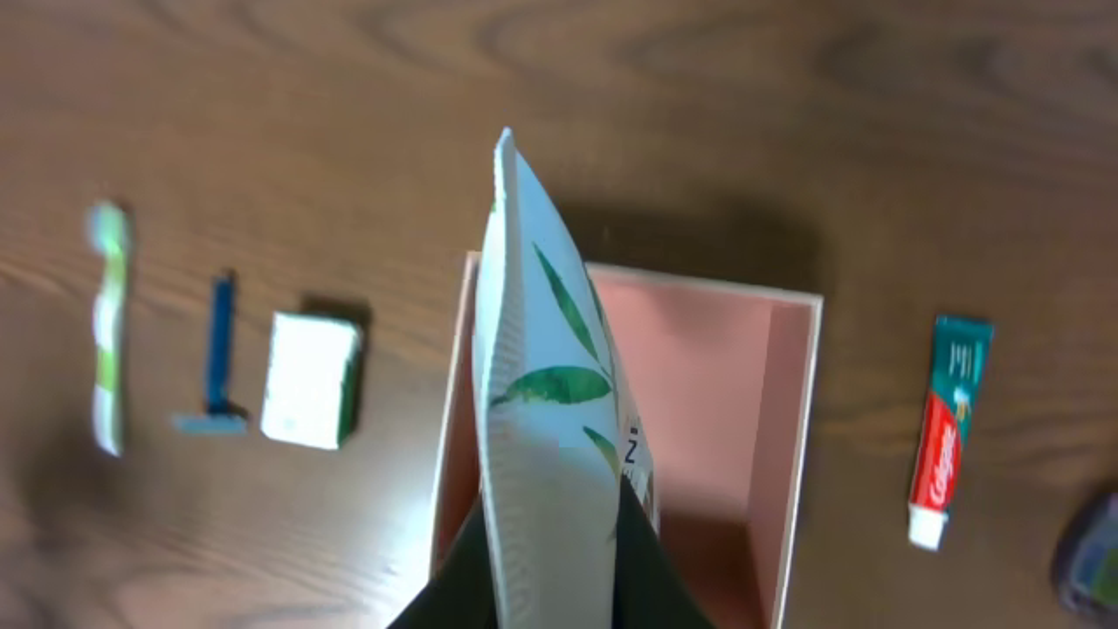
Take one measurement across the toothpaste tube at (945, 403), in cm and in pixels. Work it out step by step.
Real size ≈ 14.7 cm
Edge pixels: (912, 542), (966, 320)
Apparent size = √((966 − 912)² + (542 − 320)²) = 228 px
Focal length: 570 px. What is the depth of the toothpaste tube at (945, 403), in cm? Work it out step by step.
Depth = focal length × real size ÷ apparent size = 570 × 14.7 ÷ 228 = 36.8 cm
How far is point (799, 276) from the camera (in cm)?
38.2
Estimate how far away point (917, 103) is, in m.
0.377
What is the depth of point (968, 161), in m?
0.372
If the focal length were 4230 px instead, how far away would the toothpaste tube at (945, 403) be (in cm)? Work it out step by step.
Depth = focal length × real size ÷ apparent size = 4230 × 14.7 ÷ 228 = 272.7 cm
